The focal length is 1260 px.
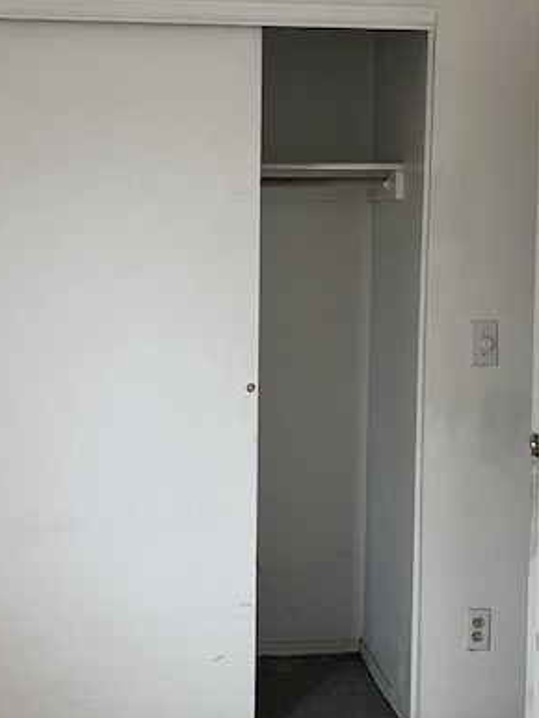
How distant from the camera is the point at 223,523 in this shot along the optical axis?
3584mm

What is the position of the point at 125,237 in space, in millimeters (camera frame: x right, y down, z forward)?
(-398, -337, 3462)

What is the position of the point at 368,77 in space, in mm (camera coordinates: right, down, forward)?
(336, -952, 4225)

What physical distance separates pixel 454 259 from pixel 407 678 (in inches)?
48.3

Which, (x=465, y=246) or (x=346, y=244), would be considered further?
(x=346, y=244)

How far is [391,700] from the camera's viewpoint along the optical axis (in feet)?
12.9

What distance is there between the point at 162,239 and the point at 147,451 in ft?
1.95

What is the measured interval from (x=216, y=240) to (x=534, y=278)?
897mm

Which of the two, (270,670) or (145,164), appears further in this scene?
(270,670)

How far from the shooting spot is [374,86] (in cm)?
420

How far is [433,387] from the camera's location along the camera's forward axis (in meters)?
3.56

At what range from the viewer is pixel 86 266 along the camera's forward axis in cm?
346

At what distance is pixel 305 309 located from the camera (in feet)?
14.0

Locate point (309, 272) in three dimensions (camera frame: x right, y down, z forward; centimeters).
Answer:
(13, -29, 424)

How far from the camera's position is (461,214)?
3.52 metres

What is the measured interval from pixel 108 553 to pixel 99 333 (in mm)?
618

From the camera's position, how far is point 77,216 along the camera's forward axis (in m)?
3.44

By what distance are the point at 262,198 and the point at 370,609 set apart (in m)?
1.43

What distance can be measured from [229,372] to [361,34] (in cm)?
140

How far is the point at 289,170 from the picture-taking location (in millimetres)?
3782

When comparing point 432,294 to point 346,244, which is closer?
point 432,294
